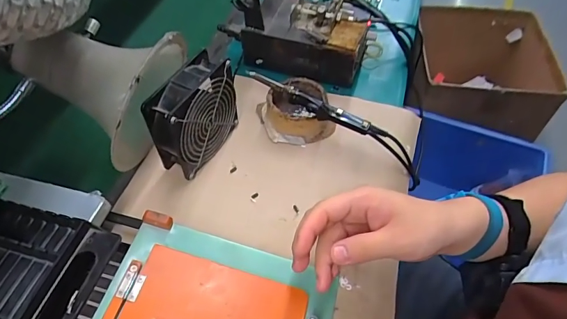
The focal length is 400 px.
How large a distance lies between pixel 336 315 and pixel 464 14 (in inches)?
47.72

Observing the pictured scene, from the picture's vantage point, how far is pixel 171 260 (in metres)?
0.397

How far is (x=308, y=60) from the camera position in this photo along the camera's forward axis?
59.0 centimetres

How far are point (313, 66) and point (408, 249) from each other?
341 millimetres

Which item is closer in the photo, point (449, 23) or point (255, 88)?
point (255, 88)

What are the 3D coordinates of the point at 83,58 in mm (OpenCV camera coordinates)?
(-228, -116, 453)

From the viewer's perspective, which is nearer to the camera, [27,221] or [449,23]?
[27,221]

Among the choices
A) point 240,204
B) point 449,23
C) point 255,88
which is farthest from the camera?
point 449,23

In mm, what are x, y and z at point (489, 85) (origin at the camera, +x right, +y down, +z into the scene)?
(735, -265, 1418)

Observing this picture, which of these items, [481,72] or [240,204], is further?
[481,72]

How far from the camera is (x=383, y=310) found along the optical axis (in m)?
0.418

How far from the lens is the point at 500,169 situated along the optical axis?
3.717 ft

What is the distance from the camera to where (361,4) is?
0.616 metres

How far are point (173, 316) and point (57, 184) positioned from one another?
20.7 centimetres

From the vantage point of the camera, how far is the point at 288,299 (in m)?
0.389

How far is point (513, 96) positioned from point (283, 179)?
90.3 cm

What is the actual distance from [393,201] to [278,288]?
0.143 meters

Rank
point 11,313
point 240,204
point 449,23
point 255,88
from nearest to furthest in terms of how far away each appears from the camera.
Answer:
point 11,313 → point 240,204 → point 255,88 → point 449,23

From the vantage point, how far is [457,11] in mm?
1271

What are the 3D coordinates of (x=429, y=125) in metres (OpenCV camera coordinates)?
(0.396, -0.094, 1.078)

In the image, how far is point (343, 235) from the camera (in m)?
0.387

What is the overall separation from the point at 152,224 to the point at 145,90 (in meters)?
0.189

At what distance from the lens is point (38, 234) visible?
0.405 metres
